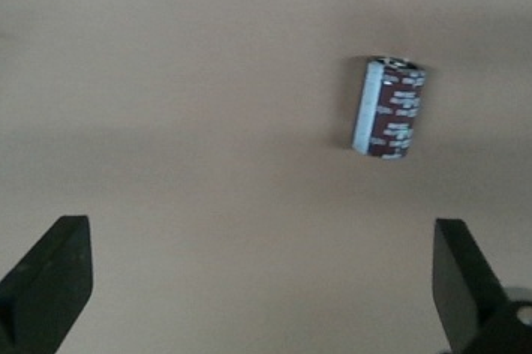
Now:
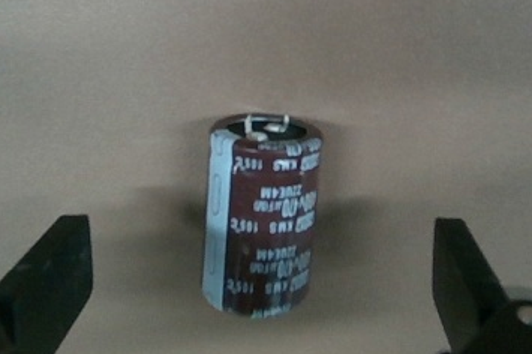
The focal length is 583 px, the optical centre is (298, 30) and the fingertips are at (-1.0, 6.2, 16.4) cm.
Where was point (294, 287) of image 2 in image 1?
[404, 145]
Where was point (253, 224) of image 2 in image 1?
[389, 109]
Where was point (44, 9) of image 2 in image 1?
out of view
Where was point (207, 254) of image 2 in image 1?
[359, 125]
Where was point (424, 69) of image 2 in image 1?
[491, 53]
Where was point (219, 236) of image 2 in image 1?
[370, 114]
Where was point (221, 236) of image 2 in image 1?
[371, 114]
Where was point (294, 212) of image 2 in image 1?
[409, 106]
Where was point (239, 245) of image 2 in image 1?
[380, 119]
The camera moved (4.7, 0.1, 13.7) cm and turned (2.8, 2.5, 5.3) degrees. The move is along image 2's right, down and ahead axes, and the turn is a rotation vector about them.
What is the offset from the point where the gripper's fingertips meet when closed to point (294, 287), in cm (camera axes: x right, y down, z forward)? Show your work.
Match in image 1: (404, 145)
Lens distortion: small
With the camera's turn undone = (404, 145) rotated by (-2.8, -2.5, -5.3) degrees = (390, 165)
Parallax in y = 165 − 287 = -122 px
Pixels from centre = 165 − 30 = 135 px
Depth = (focal length × move down − pixels from centre × move ahead) ÷ parallax = (583 × 0.1 − 135 × 13.7) ÷ (-122) = (58.3 − 1849.5) ÷ (-122) = -1791.2 ÷ (-122) = 14.7 cm
Right of the camera = (x − centre x) × depth ÷ focal length = (294 − 298) × 14.7 ÷ 583 = -0.1 cm
Down from the camera = (y − centre y) × depth ÷ focal length = (287 − 30) × 14.7 ÷ 583 = 6.5 cm
Offset = (right, down, depth) − fingertips = (-0.1, 6.5, 14.7) − (-1.0, 6.2, 16.4) = (0.9, 0.3, -1.7) cm
Between the fingers? yes
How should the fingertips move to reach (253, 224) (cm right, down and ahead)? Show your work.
Match in image 1: (389, 109)
Lens distortion: small
With the camera's turn undone = (389, 109) rotated by (-2.8, -2.5, -5.3) degrees = (372, 130)
Parallax in x = 372 − 253 = 119 px
Pixels from centre = 372 − 298 = 74 px
Depth = (focal length × move right − pixels from centre × move ahead) ÷ parallax = (583 × 4.7 − 74 × 13.7) ÷ 119 = (2740.1 − 1013.8) ÷ 119 = 1726.3 ÷ 119 = 14.5 cm
Right of the camera = (x − centre x) × depth ÷ focal length = (253 − 298) × 14.5 ÷ 583 = -1.1 cm
Down from the camera = (y − centre y) × depth ÷ focal length = (224 − 30) × 14.5 ÷ 583 = 4.8 cm
Offset = (right, down, depth) − fingertips = (-1.1, 4.8, 14.5) − (-1.0, 6.2, 16.4) = (-0.1, -1.4, -1.9) cm
Between the fingers? maybe
